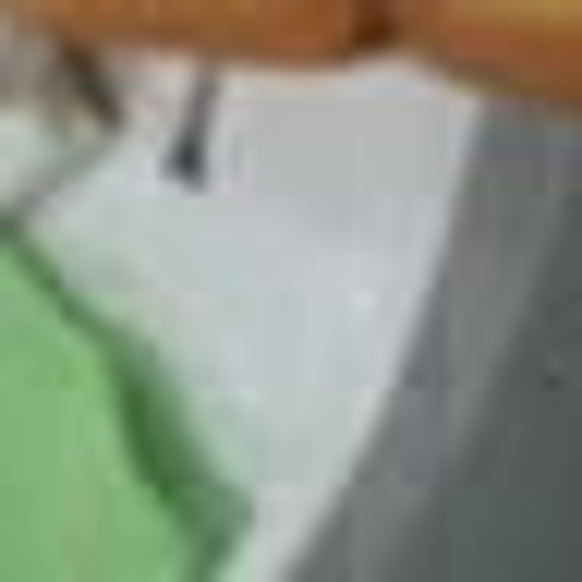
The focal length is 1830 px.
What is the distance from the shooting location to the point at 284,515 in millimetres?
156

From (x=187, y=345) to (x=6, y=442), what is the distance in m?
0.028

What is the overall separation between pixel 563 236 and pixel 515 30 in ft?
0.123

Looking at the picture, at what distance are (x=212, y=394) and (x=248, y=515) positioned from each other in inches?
0.46

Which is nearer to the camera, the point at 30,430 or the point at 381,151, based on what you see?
the point at 381,151

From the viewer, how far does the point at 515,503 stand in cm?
27.4

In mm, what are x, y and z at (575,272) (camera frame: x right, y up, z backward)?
(22, 1, -145)

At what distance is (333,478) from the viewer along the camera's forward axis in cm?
15.0

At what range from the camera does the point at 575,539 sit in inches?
10.56

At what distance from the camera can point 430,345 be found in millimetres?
140

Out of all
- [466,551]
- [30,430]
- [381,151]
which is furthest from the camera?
[466,551]

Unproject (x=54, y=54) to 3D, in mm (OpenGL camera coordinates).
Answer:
(-22, 22, -166)

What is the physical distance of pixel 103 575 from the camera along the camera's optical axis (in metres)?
0.176

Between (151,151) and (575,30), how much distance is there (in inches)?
2.77

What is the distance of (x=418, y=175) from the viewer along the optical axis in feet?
0.445

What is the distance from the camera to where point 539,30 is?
0.339 feet

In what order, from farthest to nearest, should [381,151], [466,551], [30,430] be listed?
[466,551]
[30,430]
[381,151]

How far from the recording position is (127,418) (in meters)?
0.174

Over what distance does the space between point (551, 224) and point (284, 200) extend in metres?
0.025

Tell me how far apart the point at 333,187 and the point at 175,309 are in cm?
2.8

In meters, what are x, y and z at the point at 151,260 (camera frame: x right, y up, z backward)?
(-0.013, 0.003, -0.171)

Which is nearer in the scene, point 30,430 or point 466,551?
point 30,430
